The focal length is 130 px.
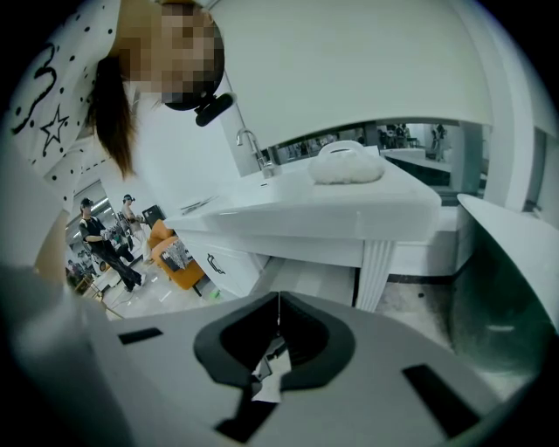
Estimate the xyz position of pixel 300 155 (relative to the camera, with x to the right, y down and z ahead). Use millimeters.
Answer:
(208, -721, 1276)

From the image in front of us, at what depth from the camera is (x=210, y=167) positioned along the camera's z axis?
91.0cm

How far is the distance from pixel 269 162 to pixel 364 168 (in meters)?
0.49

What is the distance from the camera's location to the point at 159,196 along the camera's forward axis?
2.02m

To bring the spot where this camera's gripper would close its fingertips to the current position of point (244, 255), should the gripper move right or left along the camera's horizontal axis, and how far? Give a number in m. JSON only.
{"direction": "left", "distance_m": 0.104}

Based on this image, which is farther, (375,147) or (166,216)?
(166,216)

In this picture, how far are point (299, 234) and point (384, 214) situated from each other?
0.11m

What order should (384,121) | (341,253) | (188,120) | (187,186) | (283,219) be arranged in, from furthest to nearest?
(187,186) → (188,120) → (384,121) → (341,253) → (283,219)

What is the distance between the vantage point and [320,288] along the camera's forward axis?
1.095 ft

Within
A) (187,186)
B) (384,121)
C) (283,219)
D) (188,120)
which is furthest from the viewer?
(187,186)

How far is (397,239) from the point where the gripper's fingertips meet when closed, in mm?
140

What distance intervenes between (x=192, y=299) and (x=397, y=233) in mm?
1627

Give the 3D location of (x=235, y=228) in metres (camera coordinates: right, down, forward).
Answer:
(-0.090, 0.007, 0.252)

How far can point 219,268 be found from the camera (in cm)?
58.6

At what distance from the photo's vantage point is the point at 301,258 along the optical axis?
0.883 feet

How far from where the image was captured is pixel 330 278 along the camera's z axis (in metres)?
0.34

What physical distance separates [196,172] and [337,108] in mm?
1176

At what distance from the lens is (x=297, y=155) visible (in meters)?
1.29

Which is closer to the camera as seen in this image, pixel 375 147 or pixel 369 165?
pixel 369 165

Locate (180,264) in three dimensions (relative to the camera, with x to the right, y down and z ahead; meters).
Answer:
(-0.822, 0.328, 0.901)

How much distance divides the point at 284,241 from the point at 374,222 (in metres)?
0.17

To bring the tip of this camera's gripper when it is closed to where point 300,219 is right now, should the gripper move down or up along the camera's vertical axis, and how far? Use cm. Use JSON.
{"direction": "up", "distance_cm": 6.0}

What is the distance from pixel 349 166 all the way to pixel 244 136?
877mm

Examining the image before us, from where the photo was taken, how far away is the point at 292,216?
17.1 cm

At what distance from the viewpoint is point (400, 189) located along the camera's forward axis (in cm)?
14.9

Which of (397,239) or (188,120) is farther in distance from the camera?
(188,120)

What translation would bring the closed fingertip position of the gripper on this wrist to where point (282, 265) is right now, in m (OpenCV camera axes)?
(0.013, 0.094, 0.352)
